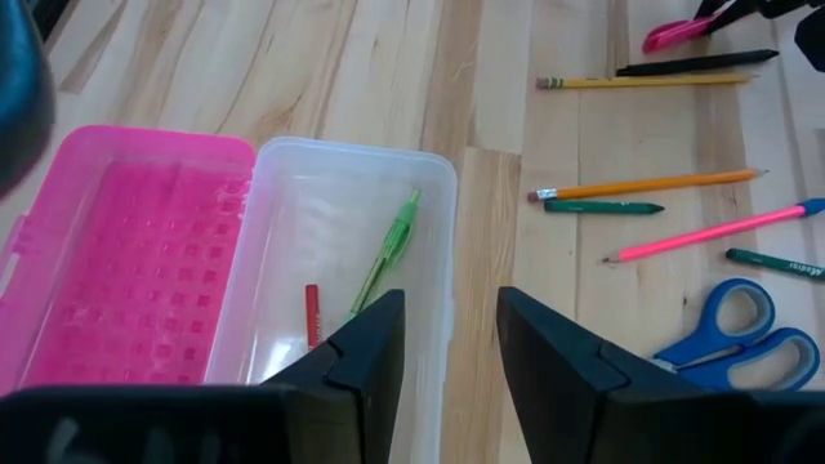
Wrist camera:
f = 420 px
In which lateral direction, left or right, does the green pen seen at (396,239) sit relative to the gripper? left
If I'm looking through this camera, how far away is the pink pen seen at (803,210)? 0.307m
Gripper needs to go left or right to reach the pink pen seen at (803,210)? right
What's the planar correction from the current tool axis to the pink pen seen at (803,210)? right: 0.277m / down: 0.032m
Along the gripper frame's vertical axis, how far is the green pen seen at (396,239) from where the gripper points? down: 0.044m
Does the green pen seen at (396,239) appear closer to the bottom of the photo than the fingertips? no
